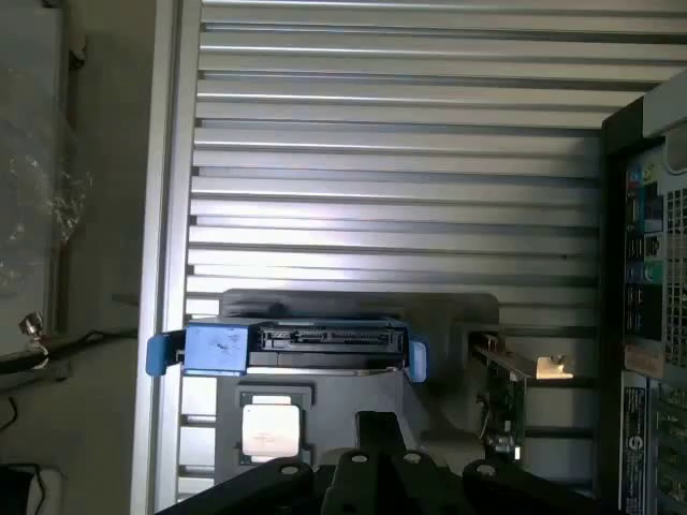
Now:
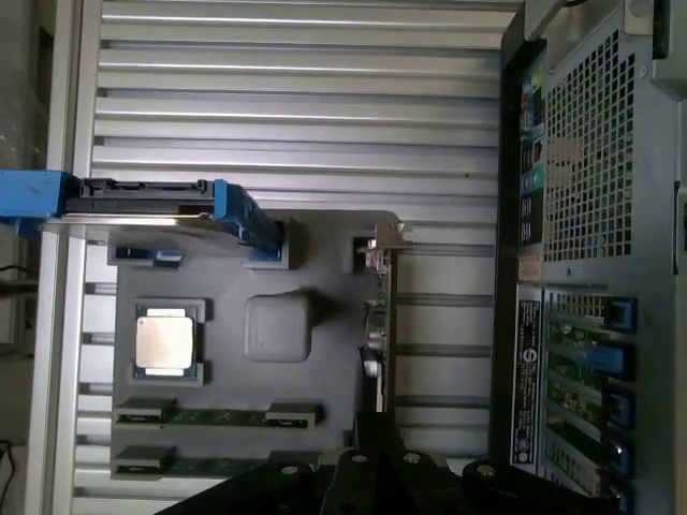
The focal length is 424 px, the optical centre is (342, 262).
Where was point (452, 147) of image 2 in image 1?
[550, 228]
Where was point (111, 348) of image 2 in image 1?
[209, 430]
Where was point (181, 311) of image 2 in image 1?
[287, 398]
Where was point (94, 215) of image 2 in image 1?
[280, 368]
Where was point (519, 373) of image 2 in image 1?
[625, 461]
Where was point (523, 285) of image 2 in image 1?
[629, 373]
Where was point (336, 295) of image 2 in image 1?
[438, 379]
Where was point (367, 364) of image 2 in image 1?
hidden
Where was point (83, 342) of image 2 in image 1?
[181, 425]
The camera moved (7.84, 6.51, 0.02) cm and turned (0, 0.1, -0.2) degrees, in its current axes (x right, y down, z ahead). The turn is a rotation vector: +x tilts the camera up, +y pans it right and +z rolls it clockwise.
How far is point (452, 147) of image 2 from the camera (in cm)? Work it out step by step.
Same point in image 1: (550, 228)
Lens distortion: small
Corrected for the turn = (550, 228) rotated by (0, -0.1, 0.2) degrees = (549, 229)
Shift in x = 549 - 452 = 97 px
Pixels from centre = 549 - 342 = 207 px
Depth = (focal length * move right - pixels from centre * move ahead) / shift = (424 * 7.84 - 207 * 0.02) / 97 = (3324.16 - 4.14) / 97 = 3320.02 / 97 = 34.2 cm
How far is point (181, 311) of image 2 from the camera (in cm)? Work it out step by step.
Same point in image 1: (287, 398)
Lens distortion: small
Corrected for the turn = (287, 398) rotated by (0, -0.1, 0.2) degrees = (286, 398)
Shift in x = 286 - 181 = 105 px
Pixels from centre = 286 - 342 = -56 px
Depth = (focal length * move right - pixels from centre * move ahead) / shift = (424 * 7.84 - (-56) * 0.02) / 105 = (3324.16 - (-1.12)) / 105 = 3325.28 / 105 = 31.7 cm
